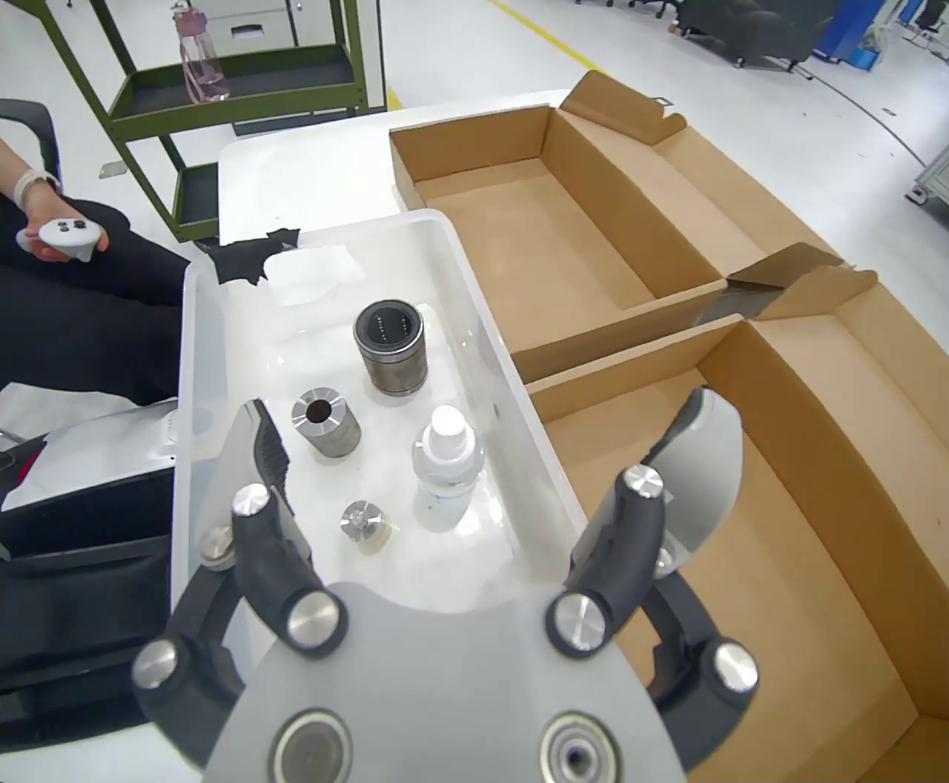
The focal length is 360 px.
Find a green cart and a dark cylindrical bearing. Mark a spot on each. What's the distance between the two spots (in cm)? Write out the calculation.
Green cart: pixel (221, 76), depth ~ 88.7 cm
Dark cylindrical bearing: pixel (390, 347), depth ~ 25.1 cm
Gap in the image plane ~ 100.0 cm
Depth gap = 88.7 - 25.1 = 63.6 cm
Straight-line distance = sqrt(gap in the image plane**2 + depth gap**2) = sqrt(100.0**2 + 63.6**2) = 118.5 cm
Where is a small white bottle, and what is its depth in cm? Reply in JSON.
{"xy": [444, 467], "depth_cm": 17.0}
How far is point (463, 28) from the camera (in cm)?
216.8
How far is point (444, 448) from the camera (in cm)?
15.9
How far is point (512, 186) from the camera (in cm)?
44.4
